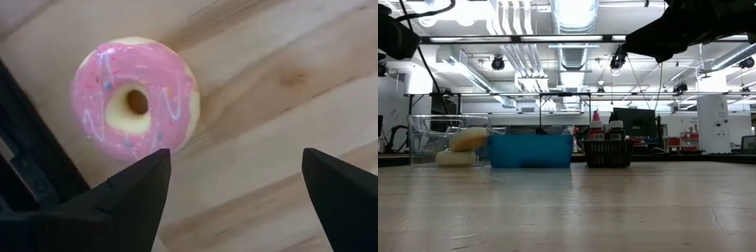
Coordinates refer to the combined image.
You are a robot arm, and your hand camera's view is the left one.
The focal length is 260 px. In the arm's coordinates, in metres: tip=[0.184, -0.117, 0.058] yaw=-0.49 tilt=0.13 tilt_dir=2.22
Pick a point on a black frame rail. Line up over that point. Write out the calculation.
Black frame rail: at (5, 127)
Where the gripper would land: (241, 109)
Error right in the picture ≈ -0.166 m
Error up in the picture ≈ -0.010 m
Picture right, in the arm's axes = (cos(yaw), sin(yaw)) = (cos(-0.49), sin(-0.49)) = (0.882, -0.471)
Picture up, in the arm's axes = (-sin(yaw), cos(yaw)) = (0.471, 0.882)
Move = error right · picture right + error up · picture up = -0.166 · (0.882, -0.471) + (-0.010) · (0.471, 0.882) = (-0.151, 0.069) m
Target = tip + move = (0.184, -0.117) + (-0.151, 0.069) = (0.033, -0.048) m
Length of the move = √((-0.151)² + 0.069²) = 0.166 m
Lined up before moving (within 0.02 m)? 0.166 ≥ 0.02, so no
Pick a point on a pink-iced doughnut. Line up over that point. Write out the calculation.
Pink-iced doughnut: at (134, 98)
Where the gripper would land: (241, 109)
Error right in the picture ≈ -0.068 m
Error up in the picture ≈ 0.011 m
Picture right, in the arm's axes = (cos(yaw), sin(yaw)) = (cos(-0.49), sin(-0.49)) = (0.882, -0.471)
Picture up, in the arm's axes = (-sin(yaw), cos(yaw)) = (0.471, 0.882)
Move = error right · picture right + error up · picture up = -0.068 · (0.882, -0.471) + 0.011 · (0.471, 0.882) = (-0.055, 0.042) m
Target = tip + move = (0.184, -0.117) + (-0.055, 0.042) = (0.129, -0.075) m
Length of the move = √((-0.055)² + 0.042²) = 0.069 m
Lined up before moving (within 0.02 m)? 0.069 ≥ 0.02, so no
